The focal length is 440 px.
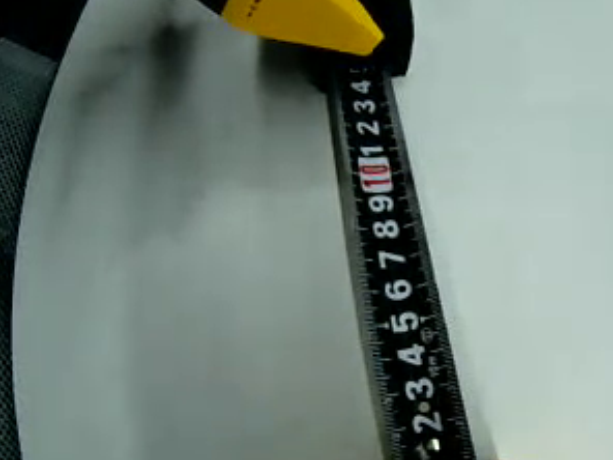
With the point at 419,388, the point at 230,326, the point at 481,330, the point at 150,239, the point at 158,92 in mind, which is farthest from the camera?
the point at 158,92

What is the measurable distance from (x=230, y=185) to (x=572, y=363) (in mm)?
140

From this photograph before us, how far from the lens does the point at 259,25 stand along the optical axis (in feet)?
0.418

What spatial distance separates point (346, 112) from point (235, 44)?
0.092 meters

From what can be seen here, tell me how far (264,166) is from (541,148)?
0.106 meters

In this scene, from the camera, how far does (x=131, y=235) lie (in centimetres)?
18.1

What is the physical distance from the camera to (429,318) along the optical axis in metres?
0.114

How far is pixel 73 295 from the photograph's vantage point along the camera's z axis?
182 mm

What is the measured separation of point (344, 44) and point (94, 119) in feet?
0.517

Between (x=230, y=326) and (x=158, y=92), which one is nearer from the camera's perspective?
(x=230, y=326)

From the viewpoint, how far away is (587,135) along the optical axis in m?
0.138

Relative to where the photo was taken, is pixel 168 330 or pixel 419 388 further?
pixel 168 330

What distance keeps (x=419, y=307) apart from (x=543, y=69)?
11.5 cm

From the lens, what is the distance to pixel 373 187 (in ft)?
0.439

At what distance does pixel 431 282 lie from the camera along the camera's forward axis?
11.8 centimetres

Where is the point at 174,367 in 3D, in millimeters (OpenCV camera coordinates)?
(-52, 49, 155)

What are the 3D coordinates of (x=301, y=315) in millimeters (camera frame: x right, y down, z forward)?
(-2, 29, 147)

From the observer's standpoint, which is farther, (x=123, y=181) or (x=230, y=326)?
(x=123, y=181)

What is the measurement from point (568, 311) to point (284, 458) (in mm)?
106

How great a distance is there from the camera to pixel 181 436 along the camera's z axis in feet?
0.479

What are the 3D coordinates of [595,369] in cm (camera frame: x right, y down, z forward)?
(8.9, 4.6, 11.2)

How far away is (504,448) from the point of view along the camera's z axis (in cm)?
11.3

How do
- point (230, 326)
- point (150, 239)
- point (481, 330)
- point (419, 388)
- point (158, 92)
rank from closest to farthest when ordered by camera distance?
point (419, 388) < point (481, 330) < point (230, 326) < point (150, 239) < point (158, 92)
